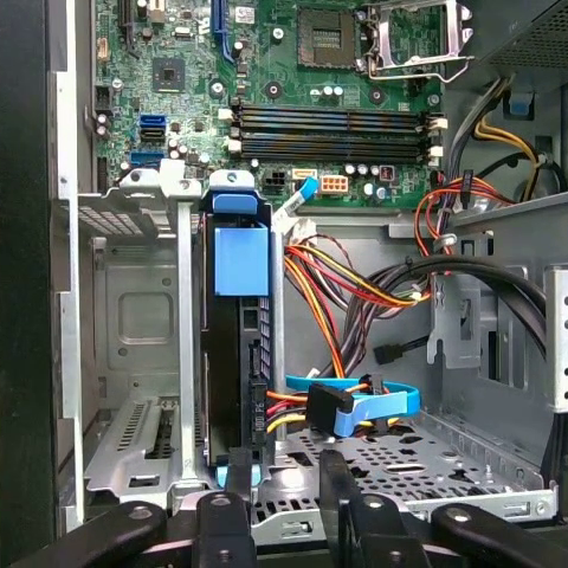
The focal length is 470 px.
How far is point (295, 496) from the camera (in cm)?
19.5
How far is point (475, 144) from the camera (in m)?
0.353
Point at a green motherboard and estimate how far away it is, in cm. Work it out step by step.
Location: (184, 62)
Opposite edges: (95, 104), (439, 104)
Size in pixels = 439 − 95 = 344 px
True size ≈ 24.0 cm
Depth = focal length × true size ÷ size in pixels = 470 × 24.0 ÷ 344 = 32.8 cm
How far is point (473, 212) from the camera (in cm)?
30.4
